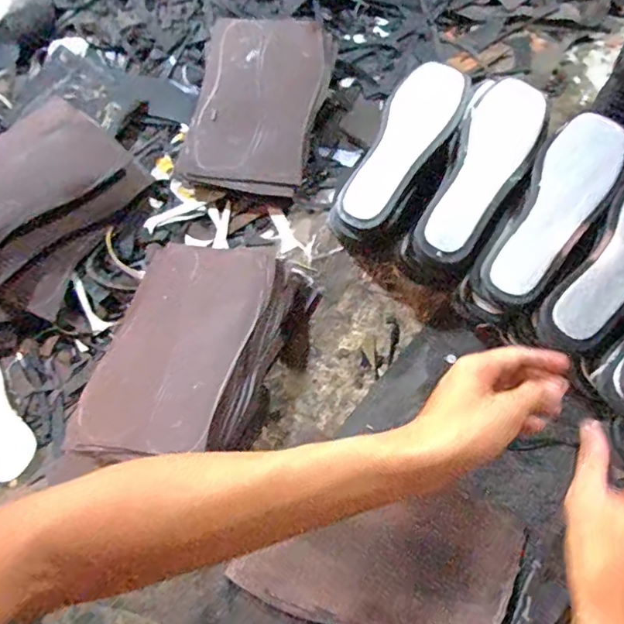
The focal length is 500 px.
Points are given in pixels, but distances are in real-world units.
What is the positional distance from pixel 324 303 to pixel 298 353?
7.4 centimetres

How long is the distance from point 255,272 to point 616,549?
1.489 ft

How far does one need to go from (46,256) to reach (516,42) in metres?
0.774

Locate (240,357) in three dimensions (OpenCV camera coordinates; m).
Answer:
(-0.079, 0.050, 0.570)

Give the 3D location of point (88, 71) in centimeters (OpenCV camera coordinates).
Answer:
(-35.1, -38.2, 82.2)

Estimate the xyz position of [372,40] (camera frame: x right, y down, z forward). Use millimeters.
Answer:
(100, -448, 810)

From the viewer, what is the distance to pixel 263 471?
312 millimetres

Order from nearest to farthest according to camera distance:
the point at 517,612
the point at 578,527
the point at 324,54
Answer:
the point at 578,527 → the point at 517,612 → the point at 324,54

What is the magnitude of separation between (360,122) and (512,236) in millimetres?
357

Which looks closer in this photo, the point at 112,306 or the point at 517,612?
the point at 517,612

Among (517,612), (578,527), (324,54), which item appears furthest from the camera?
(324,54)

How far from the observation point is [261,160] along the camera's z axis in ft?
2.444

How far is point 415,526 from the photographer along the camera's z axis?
1.724 ft

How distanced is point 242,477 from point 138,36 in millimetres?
829

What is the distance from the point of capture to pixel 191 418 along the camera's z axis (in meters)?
0.539

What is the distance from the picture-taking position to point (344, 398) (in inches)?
23.73

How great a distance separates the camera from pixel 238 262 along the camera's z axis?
62.8 centimetres

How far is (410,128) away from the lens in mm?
557

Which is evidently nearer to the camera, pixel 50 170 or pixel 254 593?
pixel 254 593

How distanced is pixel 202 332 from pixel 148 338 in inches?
2.68

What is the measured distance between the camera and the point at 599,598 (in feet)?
0.917

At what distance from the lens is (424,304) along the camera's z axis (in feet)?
2.050

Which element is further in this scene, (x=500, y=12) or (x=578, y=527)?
(x=500, y=12)
